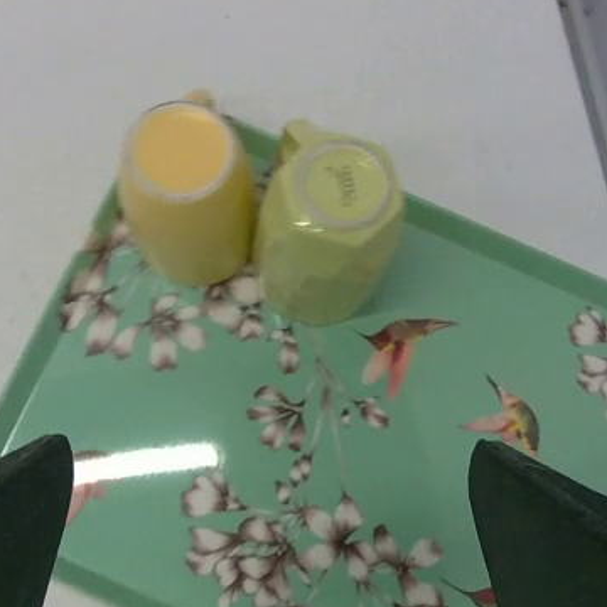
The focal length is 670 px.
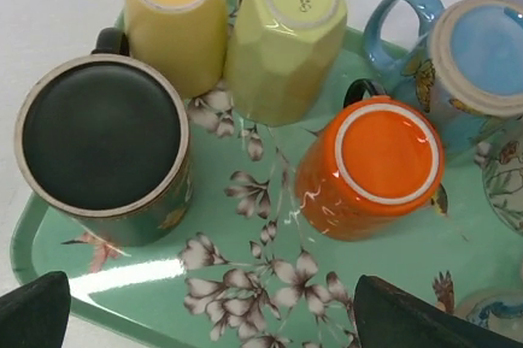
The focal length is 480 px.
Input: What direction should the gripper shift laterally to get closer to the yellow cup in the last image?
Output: left
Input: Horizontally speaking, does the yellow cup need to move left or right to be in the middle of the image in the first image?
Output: right
